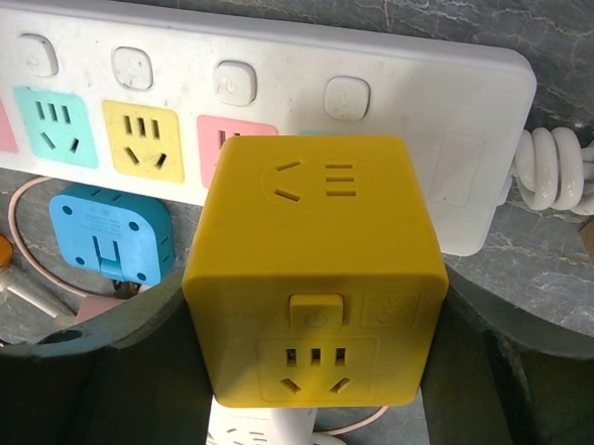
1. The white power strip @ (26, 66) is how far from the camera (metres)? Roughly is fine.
0.17 metres
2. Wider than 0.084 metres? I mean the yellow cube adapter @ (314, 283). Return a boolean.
false
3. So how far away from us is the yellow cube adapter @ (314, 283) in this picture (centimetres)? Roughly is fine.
9 centimetres
